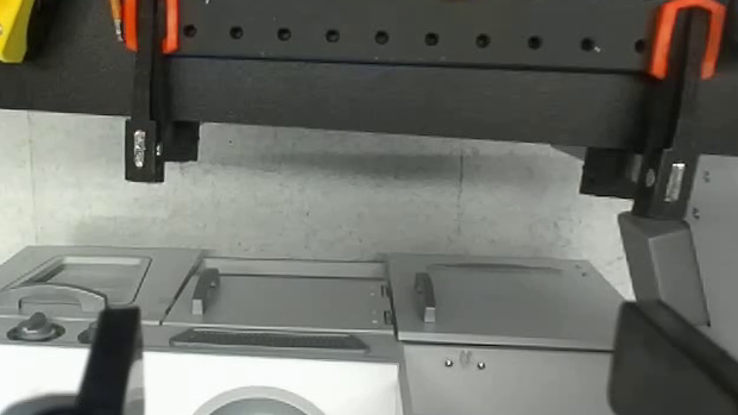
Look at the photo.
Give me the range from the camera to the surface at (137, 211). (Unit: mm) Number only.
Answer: 1259
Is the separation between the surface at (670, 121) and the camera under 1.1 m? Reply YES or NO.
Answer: YES.
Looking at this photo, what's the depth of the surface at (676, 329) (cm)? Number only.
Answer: 15.5
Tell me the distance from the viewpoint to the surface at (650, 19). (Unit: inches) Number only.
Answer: 18.7
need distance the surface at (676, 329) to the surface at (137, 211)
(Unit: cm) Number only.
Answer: 117.1
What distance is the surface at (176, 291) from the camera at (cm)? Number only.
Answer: 99.8
